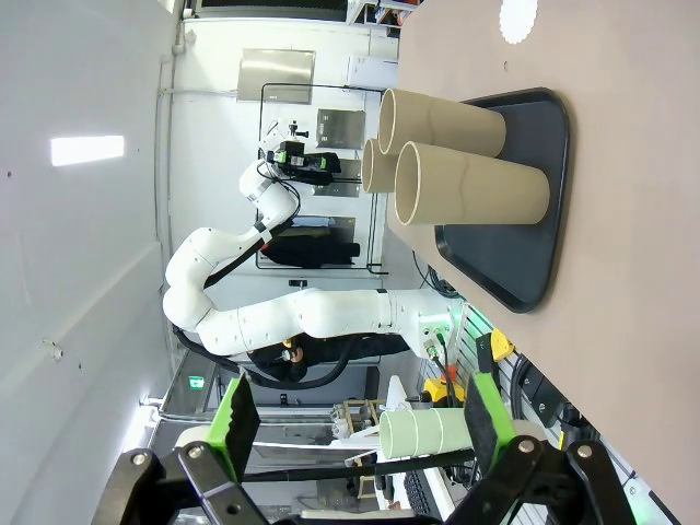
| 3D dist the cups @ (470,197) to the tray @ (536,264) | 11.9 centimetres |
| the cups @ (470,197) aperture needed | 7.3 centimetres |
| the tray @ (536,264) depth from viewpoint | 41.7 centimetres |
